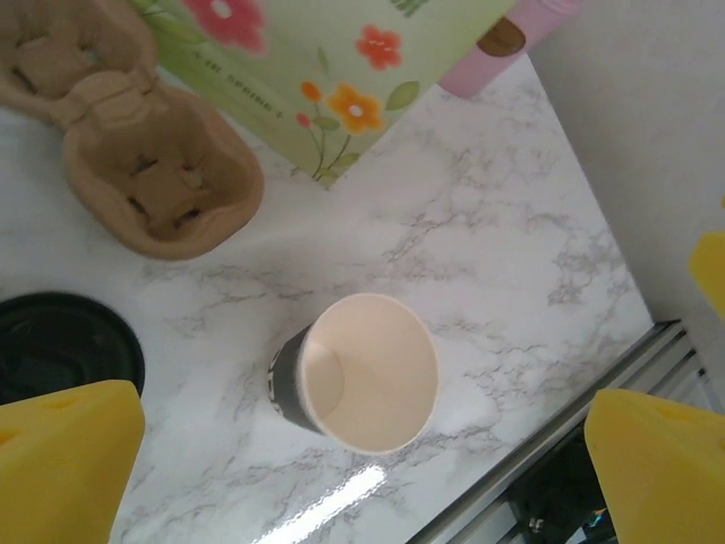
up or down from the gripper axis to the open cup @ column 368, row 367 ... Down.
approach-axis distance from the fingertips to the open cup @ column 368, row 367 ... 17.6 centimeters.
